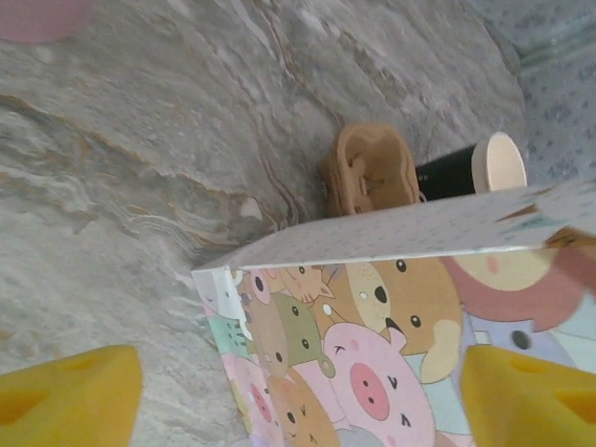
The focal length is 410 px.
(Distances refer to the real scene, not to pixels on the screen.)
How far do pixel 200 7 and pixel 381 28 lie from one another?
25.2cm

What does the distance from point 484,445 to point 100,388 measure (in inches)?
3.03

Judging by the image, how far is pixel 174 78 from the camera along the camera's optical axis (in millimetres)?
315

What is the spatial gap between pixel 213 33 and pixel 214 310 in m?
0.228

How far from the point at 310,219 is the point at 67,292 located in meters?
0.209

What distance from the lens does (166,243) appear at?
0.967 ft

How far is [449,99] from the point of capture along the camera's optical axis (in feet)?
1.917

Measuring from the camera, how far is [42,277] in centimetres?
24.4

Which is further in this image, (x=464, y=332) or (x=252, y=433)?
(x=252, y=433)

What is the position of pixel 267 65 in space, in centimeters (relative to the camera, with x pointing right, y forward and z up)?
(-2.9, 37.5, 14.6)

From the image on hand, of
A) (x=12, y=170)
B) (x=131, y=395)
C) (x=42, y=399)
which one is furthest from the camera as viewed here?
(x=12, y=170)

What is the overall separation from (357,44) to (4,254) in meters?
0.399

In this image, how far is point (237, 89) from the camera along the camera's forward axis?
0.351 m

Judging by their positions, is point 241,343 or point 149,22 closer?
point 241,343

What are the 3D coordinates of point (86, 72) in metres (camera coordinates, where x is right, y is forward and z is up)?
(-0.143, 0.273, 0.102)

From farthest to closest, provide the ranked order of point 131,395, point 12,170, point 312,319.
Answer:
1. point 12,170
2. point 312,319
3. point 131,395

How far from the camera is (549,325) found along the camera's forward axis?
11.8 centimetres

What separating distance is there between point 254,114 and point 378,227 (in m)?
0.190

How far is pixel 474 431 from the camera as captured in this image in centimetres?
8.9

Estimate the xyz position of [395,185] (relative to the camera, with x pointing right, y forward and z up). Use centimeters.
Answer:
(9.6, 41.0, 3.8)

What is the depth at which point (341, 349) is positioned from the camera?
0.192 metres

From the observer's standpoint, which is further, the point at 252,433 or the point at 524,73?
the point at 524,73

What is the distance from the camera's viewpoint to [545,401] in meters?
0.066
